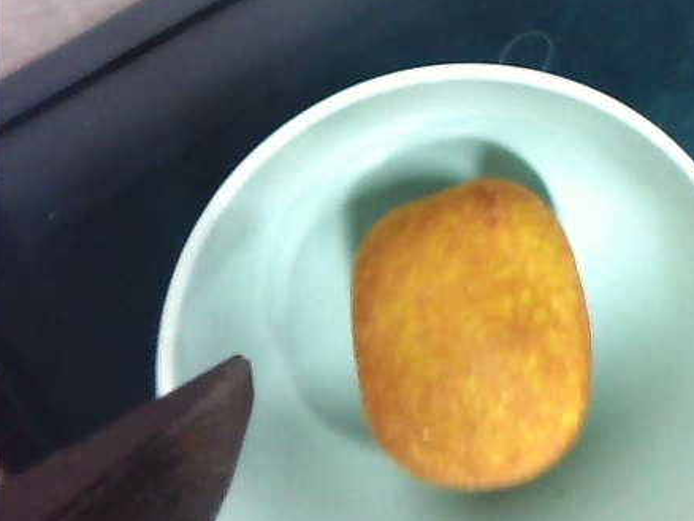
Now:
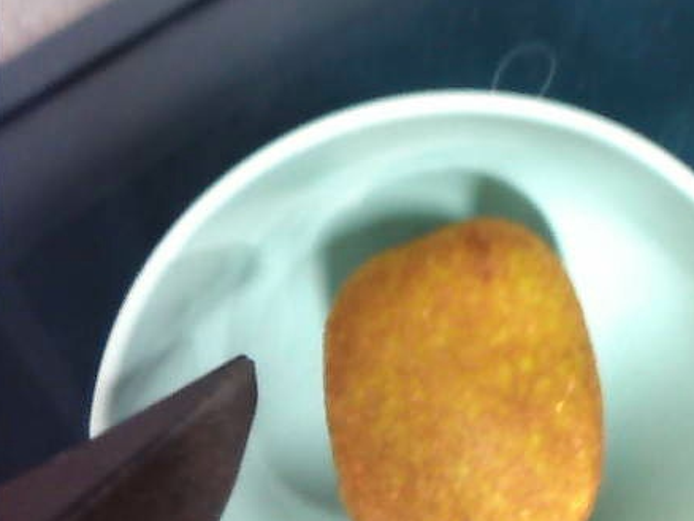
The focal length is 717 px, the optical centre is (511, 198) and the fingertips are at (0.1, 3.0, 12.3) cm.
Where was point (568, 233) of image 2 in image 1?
[561, 193]
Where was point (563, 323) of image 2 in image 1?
[557, 265]
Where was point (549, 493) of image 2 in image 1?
[544, 407]
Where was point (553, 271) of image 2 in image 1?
[549, 222]
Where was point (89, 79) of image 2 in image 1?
[147, 57]
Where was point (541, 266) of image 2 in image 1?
[538, 218]
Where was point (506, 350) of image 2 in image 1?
[508, 284]
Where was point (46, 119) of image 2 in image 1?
[106, 91]
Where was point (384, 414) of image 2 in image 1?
[404, 337]
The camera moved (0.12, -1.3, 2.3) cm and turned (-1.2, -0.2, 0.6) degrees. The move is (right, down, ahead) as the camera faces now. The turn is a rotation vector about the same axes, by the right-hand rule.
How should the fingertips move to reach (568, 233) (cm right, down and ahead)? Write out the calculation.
In image 1: (561, 193)
Lens distortion: small
With the camera's turn undone = (561, 193) rotated by (1.2, 0.2, -0.6) degrees = (563, 177)
Parallax in y = 177 - 233 = -56 px
Pixels from centre = 177 - 198 = -21 px
Depth = (focal length * move down - pixels from centre * move ahead) / parallax = (717 * (-1.3) - (-21) * 2.3) / (-56) = (-932.1 - (-48.3)) / (-56) = -883.8 / (-56) = 15.8 cm
Right of the camera = (x - centre x) * depth / focal length = (568 - 511) * 15.8 / 717 = 1.3 cm
Down from the camera = (y - centre y) * depth / focal length = (233 - 198) * 15.8 / 717 = 0.8 cm
Offset = (right, down, depth) - fingertips = (1.3, 0.8, 15.8) - (0.1, 3.0, 12.3) = (1.2, -2.2, 3.5) cm
Would closing now pinch that exact spot? no
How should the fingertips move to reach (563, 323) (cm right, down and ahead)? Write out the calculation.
In image 1: (557, 265)
Lens distortion: small
With the camera's turn undone = (557, 265) rotated by (1.2, 0.2, -0.6) degrees = (560, 249)
Parallax in y = 249 - 323 = -74 px
Pixels from centre = 249 - 198 = 51 px
Depth = (focal length * move down - pixels from centre * move ahead) / parallax = (717 * (-1.3) - 51 * 2.3) / (-74) = (-932.1 - 117.3) / (-74) = -1049.4 / (-74) = 14.2 cm
Right of the camera = (x - centre x) * depth / focal length = (563 - 511) * 14.2 / 717 = 1.0 cm
Down from the camera = (y - centre y) * depth / focal length = (323 - 198) * 14.2 / 717 = 2.5 cm
Offset = (right, down, depth) - fingertips = (1.0, 2.5, 14.2) - (0.1, 3.0, 12.3) = (0.9, -0.5, 1.9) cm
Would closing now pinch that exact spot? no
